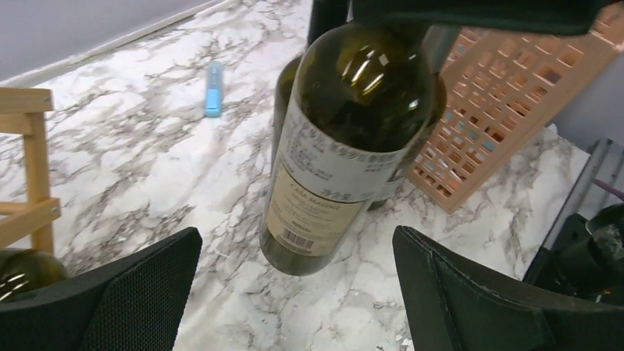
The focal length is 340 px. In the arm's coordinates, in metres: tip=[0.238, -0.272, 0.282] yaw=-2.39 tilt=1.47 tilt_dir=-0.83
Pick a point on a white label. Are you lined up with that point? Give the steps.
White label: at (342, 172)
Spot straight below the gripper: (272, 344)
Offset right in the image ~ 0.025 m
Offset up in the image ~ 0.041 m
Image right, in the arm's axes = (cos(yaw), sin(yaw)) = (cos(-2.39), sin(-2.39)) = (-0.731, -0.683)
Image up, in the arm's axes = (-sin(yaw), cos(yaw)) = (0.683, -0.731)
Move = offset right * image right + offset up * image up = 0.025 * (-0.731, -0.683) + 0.041 * (0.683, -0.731) = (0.010, -0.047) m
Goal = tip + move = (0.238, -0.272) + (0.010, -0.047) = (0.248, -0.319) m
Length of the move = sqrt(0.010**2 + (-0.047)**2) = 0.048 m
Lined up (within 0.02 m)? 0.048 >= 0.02, so no
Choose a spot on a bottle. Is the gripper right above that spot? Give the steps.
Bottle: at (361, 102)
Spot straight below the gripper: (272, 344)
Offset right in the image ~ 0.025 m
Offset up in the image ~ 0.052 m
Image right, in the arm's axes = (cos(yaw), sin(yaw)) = (cos(-2.39), sin(-2.39)) = (-0.731, -0.683)
Image up, in the arm's axes = (-sin(yaw), cos(yaw)) = (0.683, -0.731)
Move = offset right * image right + offset up * image up = 0.025 * (-0.731, -0.683) + 0.052 * (0.683, -0.731) = (0.017, -0.055) m
Goal = tip + move = (0.238, -0.272) + (0.017, -0.055) = (0.255, -0.327) m
Length of the move = sqrt(0.017**2 + (-0.055)**2) = 0.058 m
Lined up (within 0.02 m)? 0.058 >= 0.02, so no
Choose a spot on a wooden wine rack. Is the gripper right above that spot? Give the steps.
Wooden wine rack: at (13, 109)
Spot straight below the gripper: (272, 344)
Offset right in the image ~ -0.220 m
Offset up in the image ~ 0.138 m
Image right, in the arm's axes = (cos(yaw), sin(yaw)) = (cos(-2.39), sin(-2.39)) = (-0.731, -0.683)
Image up, in the arm's axes = (-sin(yaw), cos(yaw)) = (0.683, -0.731)
Move = offset right * image right + offset up * image up = -0.220 * (-0.731, -0.683) + 0.138 * (0.683, -0.731) = (0.255, 0.049) m
Goal = tip + move = (0.238, -0.272) + (0.255, 0.049) = (0.493, -0.223) m
Length of the move = sqrt(0.255**2 + 0.049**2) = 0.260 m
Lined up (within 0.02 m)? 0.260 >= 0.02, so no
